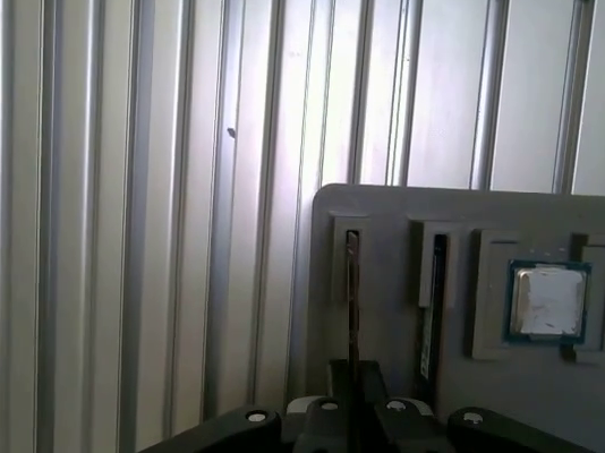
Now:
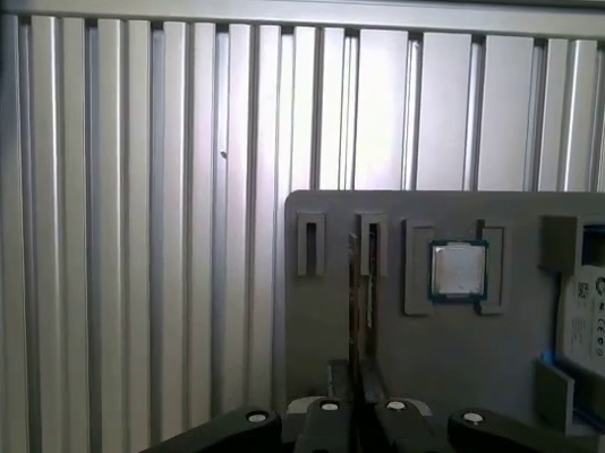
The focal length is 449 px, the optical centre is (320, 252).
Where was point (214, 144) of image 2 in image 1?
[219, 119]
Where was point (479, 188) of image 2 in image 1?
[575, 189]
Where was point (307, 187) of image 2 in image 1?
[344, 178]
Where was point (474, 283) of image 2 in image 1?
[568, 321]
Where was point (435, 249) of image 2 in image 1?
[518, 273]
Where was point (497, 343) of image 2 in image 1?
[591, 401]
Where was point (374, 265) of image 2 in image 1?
[440, 294]
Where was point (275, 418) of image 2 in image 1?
on the gripper
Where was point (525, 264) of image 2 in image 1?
out of view
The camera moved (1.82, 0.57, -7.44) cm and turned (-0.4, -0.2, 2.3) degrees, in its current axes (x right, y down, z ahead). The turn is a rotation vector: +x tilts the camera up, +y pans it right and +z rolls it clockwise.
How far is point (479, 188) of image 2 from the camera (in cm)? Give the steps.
Same point in image 1: (575, 189)
Lens distortion: small
Without the rotation = (575, 189) rotated by (0.4, 0.2, -2.3) degrees = (575, 175)
Parallax in x = 575 - 479 = 96 px
Pixels from centre = 575 - 320 = 255 px
Depth = (focal length * move right - pixels from centre * move ahead) / parallax = (449 * 1.82 - 255 * (-7.44)) / 96 = (817.18 - (-1897.2)) / 96 = 2714.38 / 96 = 28.3 cm
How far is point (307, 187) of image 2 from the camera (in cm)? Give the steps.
Same point in image 1: (344, 178)
Lens distortion: small
Without the rotation = (344, 178) rotated by (0.4, 0.2, -2.3) degrees = (343, 174)
Parallax in x = 343 - 307 = 36 px
Pixels from centre = 343 - 320 = 23 px
Depth = (focal length * move right - pixels from centre * move ahead) / parallax = (449 * 1.82 - 23 * (-7.44)) / 36 = (817.18 - (-171.12)) / 36 = 988.3 / 36 = 27.5 cm
